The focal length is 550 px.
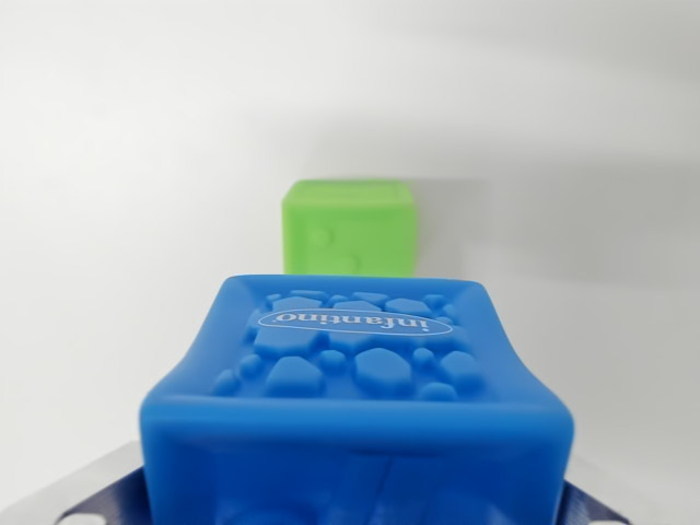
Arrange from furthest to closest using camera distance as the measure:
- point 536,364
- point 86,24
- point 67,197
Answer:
point 536,364, point 67,197, point 86,24

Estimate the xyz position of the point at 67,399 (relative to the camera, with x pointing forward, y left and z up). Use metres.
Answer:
(0.299, 0.156, -0.073)

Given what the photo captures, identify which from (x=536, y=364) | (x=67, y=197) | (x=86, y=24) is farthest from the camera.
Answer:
(x=536, y=364)

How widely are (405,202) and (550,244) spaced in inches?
3.72

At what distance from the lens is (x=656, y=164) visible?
263 millimetres

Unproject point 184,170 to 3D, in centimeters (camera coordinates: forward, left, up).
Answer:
(26.5, 8.3, 4.5)

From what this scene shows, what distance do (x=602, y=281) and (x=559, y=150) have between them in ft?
0.231

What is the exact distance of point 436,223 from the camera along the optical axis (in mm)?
271

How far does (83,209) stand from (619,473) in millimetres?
315

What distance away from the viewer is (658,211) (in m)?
0.270

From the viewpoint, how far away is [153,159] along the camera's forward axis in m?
0.264

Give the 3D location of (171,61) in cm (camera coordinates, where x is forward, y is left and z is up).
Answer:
(25.2, 8.5, 9.2)

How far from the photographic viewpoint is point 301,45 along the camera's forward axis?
25.0cm

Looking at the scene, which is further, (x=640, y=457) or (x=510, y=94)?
(x=640, y=457)

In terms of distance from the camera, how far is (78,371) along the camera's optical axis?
0.295 m

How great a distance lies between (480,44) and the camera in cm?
24.9

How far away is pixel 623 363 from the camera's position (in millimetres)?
291

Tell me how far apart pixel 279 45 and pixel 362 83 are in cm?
4.1

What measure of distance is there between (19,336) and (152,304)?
0.073 m

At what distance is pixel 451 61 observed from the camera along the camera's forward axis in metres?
0.251

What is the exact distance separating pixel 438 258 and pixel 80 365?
195 mm

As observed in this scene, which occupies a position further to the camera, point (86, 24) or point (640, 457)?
point (640, 457)

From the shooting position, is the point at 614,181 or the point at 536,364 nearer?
the point at 614,181
